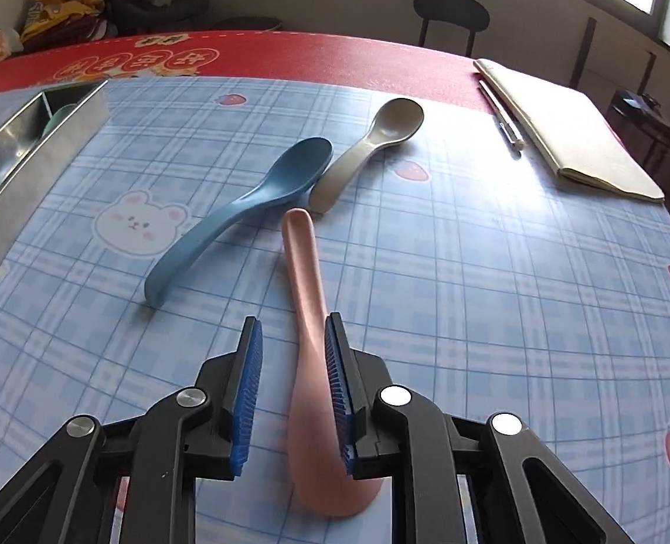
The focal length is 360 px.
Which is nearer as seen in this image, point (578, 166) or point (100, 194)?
point (100, 194)

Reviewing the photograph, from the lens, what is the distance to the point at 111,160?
23.7 cm

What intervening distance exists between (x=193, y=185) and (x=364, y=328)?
0.481 ft

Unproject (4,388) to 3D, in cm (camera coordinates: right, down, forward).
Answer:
(-16.4, 6.6, 12.0)

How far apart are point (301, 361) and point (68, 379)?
0.370 feet

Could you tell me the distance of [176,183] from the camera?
22.4 centimetres

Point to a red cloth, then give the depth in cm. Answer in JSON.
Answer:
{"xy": [296, 52], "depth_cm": 40.0}

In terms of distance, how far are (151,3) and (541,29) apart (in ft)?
4.256

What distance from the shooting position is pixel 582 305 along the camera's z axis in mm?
188

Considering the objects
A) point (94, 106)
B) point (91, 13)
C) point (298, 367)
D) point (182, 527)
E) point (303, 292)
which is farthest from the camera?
point (91, 13)

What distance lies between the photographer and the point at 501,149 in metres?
0.288

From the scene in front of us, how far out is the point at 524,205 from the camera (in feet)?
0.789

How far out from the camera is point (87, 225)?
0.633ft

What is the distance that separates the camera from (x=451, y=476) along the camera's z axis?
57mm

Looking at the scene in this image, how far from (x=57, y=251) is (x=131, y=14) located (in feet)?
3.294

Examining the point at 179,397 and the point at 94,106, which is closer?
the point at 179,397

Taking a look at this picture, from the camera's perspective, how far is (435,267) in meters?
0.198

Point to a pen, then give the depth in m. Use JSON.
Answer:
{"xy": [501, 114], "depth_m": 0.321}

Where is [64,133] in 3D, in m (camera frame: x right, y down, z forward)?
(-0.210, -0.107, 0.211)
